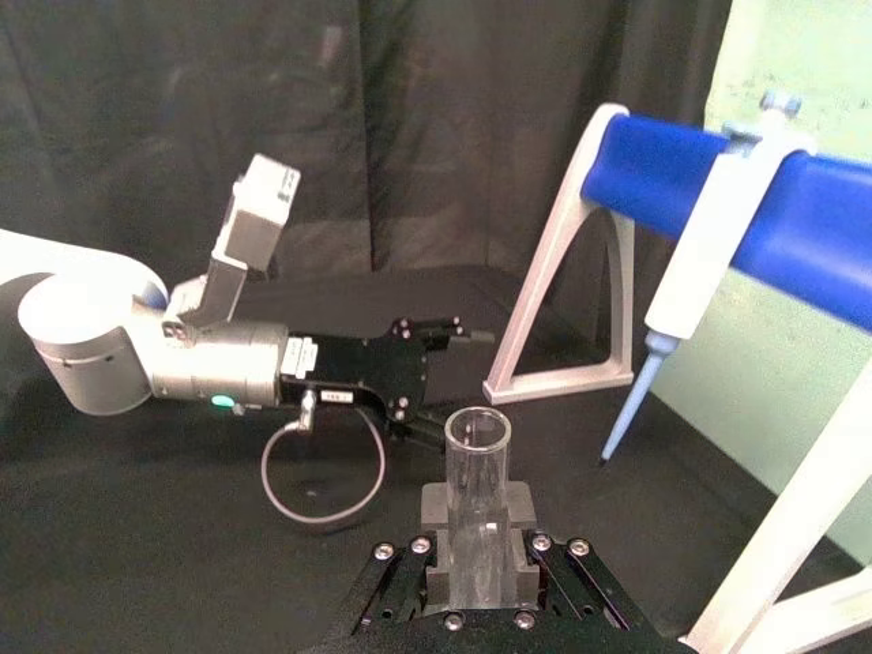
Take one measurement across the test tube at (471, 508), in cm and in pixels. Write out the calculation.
Real size ~ 1.6 cm
Endpoints: (448, 509), (507, 507)
Size in pixels = sqrt((507 - 448)**2 + (509 - 507)**2) = 59 px
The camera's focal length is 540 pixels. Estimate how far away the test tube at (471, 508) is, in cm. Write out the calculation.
Depth = focal length * real size / size in pixels = 540 * 1.6 / 59 = 14.6 cm
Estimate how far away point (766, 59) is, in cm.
68.8
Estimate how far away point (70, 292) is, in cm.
32.1
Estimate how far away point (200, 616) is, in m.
0.320
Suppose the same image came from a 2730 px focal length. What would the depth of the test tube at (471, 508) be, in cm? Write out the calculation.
Depth = focal length * real size / size in pixels = 2730 * 1.6 / 59 = 74.0 cm
